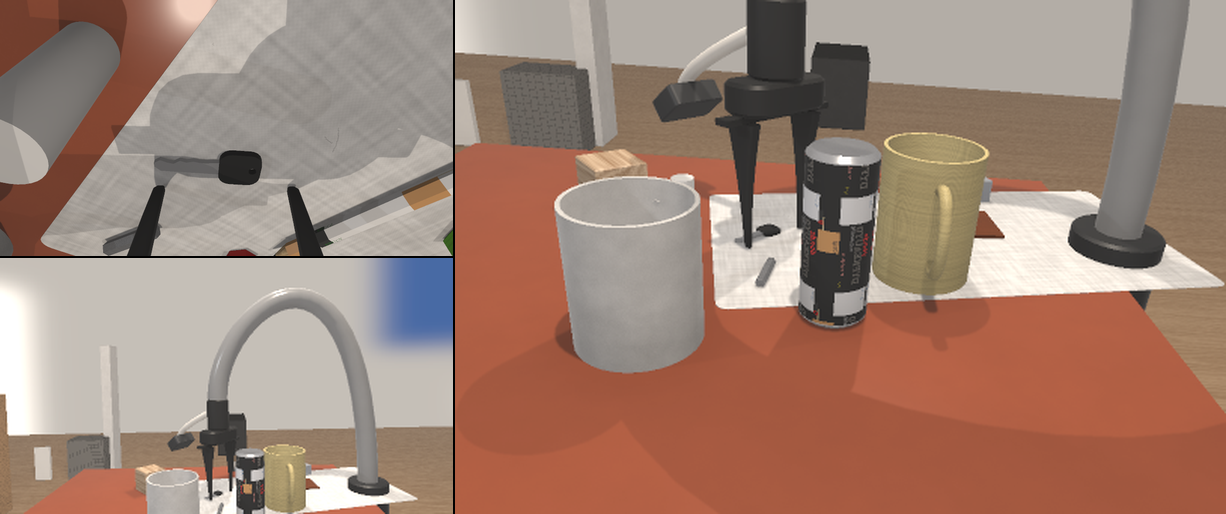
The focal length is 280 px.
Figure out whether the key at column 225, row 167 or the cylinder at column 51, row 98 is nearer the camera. The cylinder is the nearer one.
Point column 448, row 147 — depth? Its depth is about 13.0 cm.
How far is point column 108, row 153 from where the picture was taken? Depth: 13.5 cm.
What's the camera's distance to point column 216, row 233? Its depth is about 17.8 cm.
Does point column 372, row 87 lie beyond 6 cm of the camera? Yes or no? yes
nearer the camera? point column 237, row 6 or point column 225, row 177 The closer one is point column 237, row 6.
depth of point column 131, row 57 Roughly 10.4 cm.
